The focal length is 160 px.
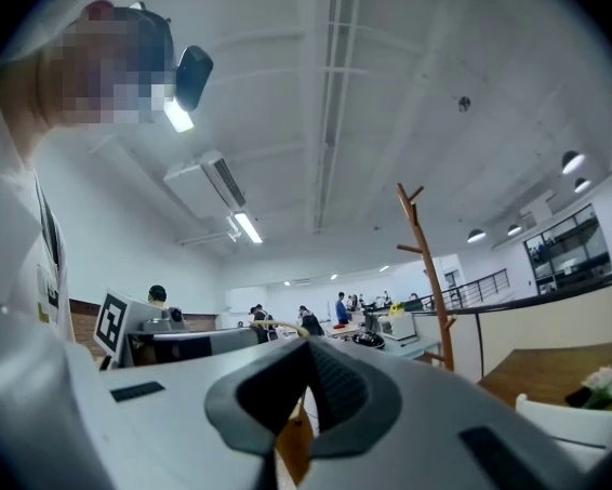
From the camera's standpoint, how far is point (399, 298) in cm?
586.6

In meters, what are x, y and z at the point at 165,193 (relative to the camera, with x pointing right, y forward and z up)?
(-2.190, 2.052, 0.833)

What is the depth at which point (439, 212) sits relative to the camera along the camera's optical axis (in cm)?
435.9

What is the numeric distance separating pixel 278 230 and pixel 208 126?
10.080ft

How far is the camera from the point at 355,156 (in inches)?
104.04

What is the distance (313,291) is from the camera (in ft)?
19.070

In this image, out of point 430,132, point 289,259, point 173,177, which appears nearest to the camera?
point 173,177

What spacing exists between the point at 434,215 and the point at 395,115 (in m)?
4.041

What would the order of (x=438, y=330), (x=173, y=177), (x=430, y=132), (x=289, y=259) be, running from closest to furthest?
(x=438, y=330), (x=173, y=177), (x=430, y=132), (x=289, y=259)

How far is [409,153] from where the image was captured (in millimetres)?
2563

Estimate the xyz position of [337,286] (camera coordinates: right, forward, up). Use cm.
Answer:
(119.3, 588.9, -153.7)

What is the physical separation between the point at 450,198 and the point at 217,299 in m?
7.314

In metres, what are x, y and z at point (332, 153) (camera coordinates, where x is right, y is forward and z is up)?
(0.407, 2.348, 1.441)

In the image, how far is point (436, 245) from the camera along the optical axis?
4.448 metres

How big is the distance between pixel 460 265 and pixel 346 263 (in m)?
4.426

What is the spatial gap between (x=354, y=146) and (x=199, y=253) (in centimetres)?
403.3

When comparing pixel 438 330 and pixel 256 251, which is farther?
pixel 256 251

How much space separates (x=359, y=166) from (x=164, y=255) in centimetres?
401.2

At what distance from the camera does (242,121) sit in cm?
175.0

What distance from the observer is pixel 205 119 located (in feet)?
5.142

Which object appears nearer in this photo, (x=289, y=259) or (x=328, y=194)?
(x=328, y=194)

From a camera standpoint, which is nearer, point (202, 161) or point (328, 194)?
point (202, 161)

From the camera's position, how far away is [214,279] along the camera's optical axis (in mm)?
4084
